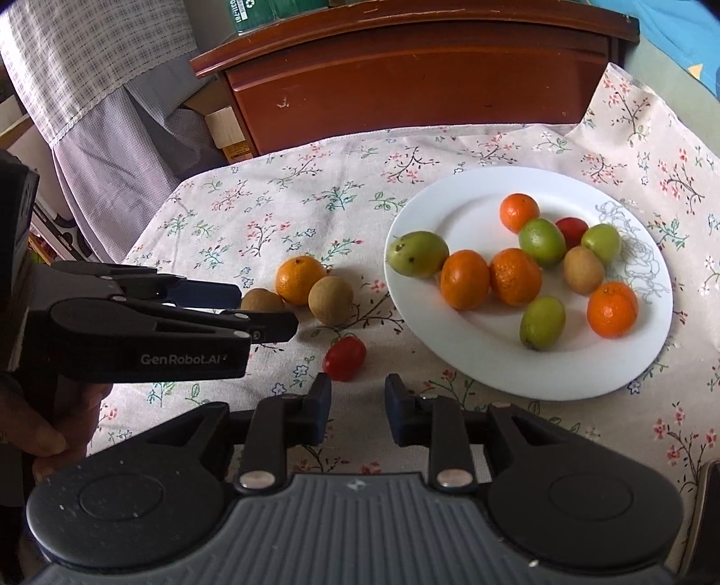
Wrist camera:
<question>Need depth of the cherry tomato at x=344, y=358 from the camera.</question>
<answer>I'd say 178mm.</answer>
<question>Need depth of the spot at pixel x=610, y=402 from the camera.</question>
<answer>I'd say 134mm.</answer>
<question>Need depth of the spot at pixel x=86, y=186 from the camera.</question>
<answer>I'd say 469mm.</answer>
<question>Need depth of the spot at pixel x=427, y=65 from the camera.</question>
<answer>I'd say 273mm.</answer>
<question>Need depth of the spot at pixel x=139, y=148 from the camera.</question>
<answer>I'd say 449mm.</answer>
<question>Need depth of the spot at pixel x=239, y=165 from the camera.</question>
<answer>I'd say 401mm.</answer>
